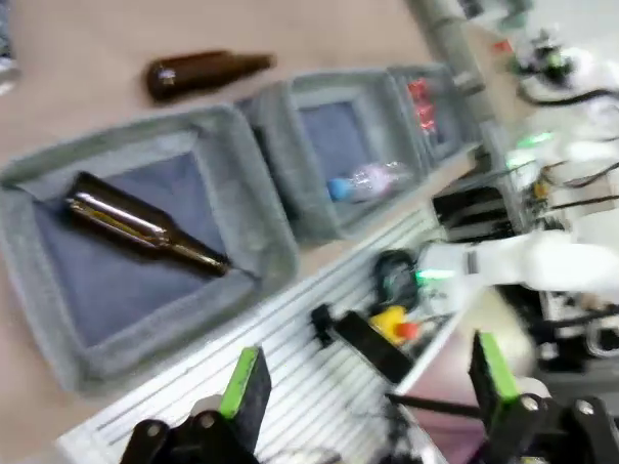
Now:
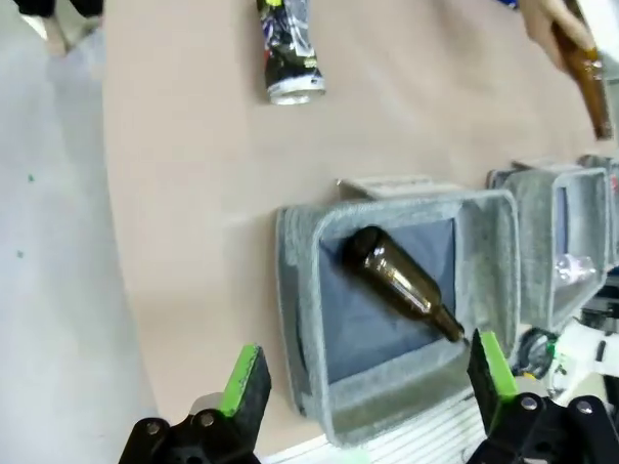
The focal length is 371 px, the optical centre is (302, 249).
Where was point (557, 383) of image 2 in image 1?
[439, 308]
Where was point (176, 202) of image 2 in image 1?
out of view
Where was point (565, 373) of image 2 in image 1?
[445, 296]
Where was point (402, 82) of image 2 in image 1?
[115, 42]
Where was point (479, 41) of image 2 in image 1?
out of view
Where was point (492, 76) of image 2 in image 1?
[232, 12]
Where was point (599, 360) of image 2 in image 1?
[473, 272]
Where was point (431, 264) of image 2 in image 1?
[174, 202]
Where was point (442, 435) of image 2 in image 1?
[311, 393]
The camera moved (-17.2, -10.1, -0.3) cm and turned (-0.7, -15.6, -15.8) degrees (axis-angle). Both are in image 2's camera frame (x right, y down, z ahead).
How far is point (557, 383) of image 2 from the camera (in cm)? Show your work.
In image 1: (439, 308)
Lens distortion: too large to triangulate
Depth ≈ 82.8 cm
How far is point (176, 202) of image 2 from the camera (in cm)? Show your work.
In image 1: out of view, so can't triangulate
Depth ≈ 31.9 cm
